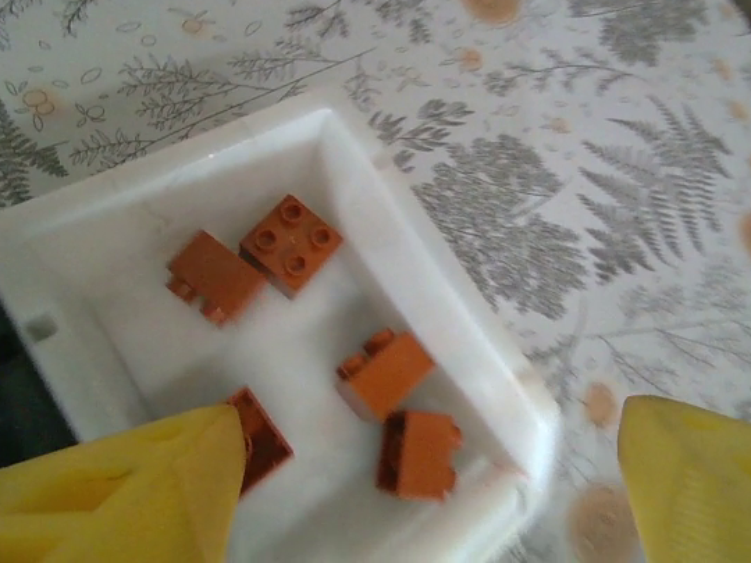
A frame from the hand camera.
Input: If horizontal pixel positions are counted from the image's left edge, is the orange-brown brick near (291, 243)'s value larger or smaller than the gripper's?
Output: smaller
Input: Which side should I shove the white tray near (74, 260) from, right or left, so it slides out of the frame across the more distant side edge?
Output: left
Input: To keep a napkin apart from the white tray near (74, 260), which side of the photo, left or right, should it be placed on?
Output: right
